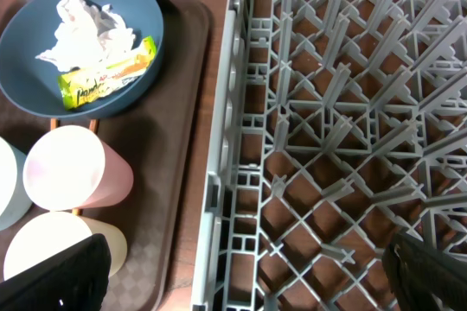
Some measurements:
Looking at the dark-blue bowl at (26, 74) and the yellow-green snack wrapper, the one lying closer to the gripper's fingertips is the yellow-green snack wrapper.
As viewed by the camera, the gripper fingers sit, relative to the pink cup, on the right.
